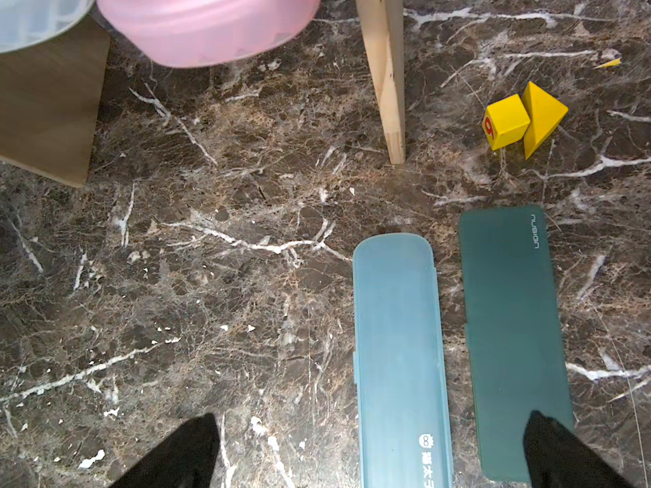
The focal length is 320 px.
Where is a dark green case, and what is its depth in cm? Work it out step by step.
Pixel: (515, 345)
Endpoints: (469, 350), (561, 339)
Apparent size = √((561 − 469)² + (350 − 339)²) = 93 px
Physical size ≈ 7.0 cm
Distance = focal length × physical size ÷ apparent size = 320 × 7.0 ÷ 93 = 24.1 cm
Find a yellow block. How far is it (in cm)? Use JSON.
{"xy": [506, 120], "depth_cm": 28.2}
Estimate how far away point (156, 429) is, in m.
0.315
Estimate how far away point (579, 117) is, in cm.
30.1
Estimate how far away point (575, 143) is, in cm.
29.7
